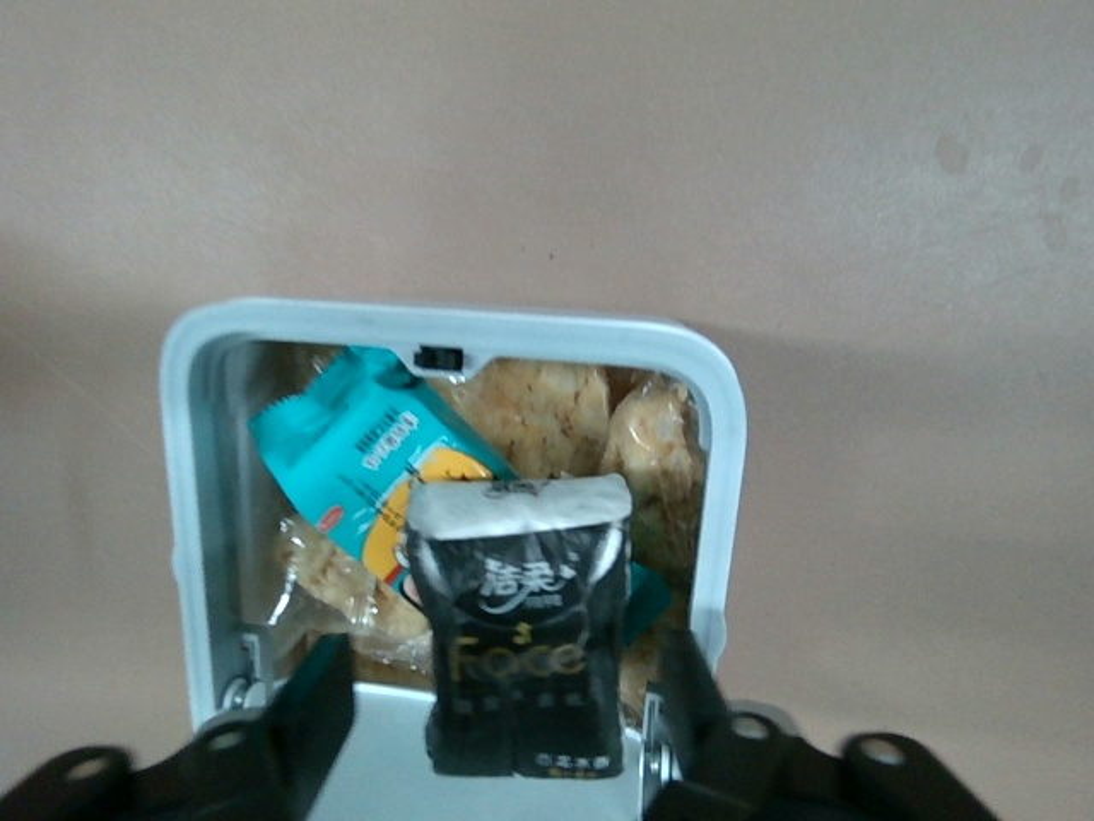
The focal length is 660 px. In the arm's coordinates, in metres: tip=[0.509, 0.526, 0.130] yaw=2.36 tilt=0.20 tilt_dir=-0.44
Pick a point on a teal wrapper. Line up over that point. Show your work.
Teal wrapper: at (368, 452)
Spot straight below the gripper: (507, 654)
Error right in the picture ≈ -0.039 m
Error up in the picture ≈ 0.048 m
Picture right, in the arm's axes = (cos(yaw), sin(yaw)) = (cos(2.36), sin(2.36)) = (-0.710, 0.704)
Picture up, in the arm's axes = (-sin(yaw), cos(yaw)) = (-0.704, -0.710)
Move = error right × picture right + error up × picture up = -0.039 × (-0.710, 0.704) + 0.048 × (-0.704, -0.710) = (-0.006, -0.062) m
Goal = tip + move = (0.509, 0.526) + (-0.006, -0.062) = (0.503, 0.464) m
Length of the move = √((-0.006)² + (-0.062)²) = 0.062 m
Lined up to begin with (within 0.02 m)? 0.062 ≥ 0.02, so no
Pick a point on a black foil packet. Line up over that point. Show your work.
Black foil packet: at (522, 625)
Spot straight below the gripper: (507, 654)
Error right in the picture ≈ 0.006 m
Error up in the picture ≈ 0.015 m
Picture right, in the arm's axes = (cos(yaw), sin(yaw)) = (cos(2.36), sin(2.36)) = (-0.710, 0.704)
Picture up, in the arm's axes = (-sin(yaw), cos(yaw)) = (-0.704, -0.710)
Move = error right × picture right + error up × picture up = 0.006 × (-0.710, 0.704) + 0.015 × (-0.704, -0.710) = (-0.015, -0.006) m
Goal = tip + move = (0.509, 0.526) + (-0.015, -0.006) = (0.494, 0.520) m
Length of the move = √((-0.015)² + (-0.006)²) = 0.016 m
Lined up to begin with (within 0.02 m)? 0.016 < 0.02, so yes
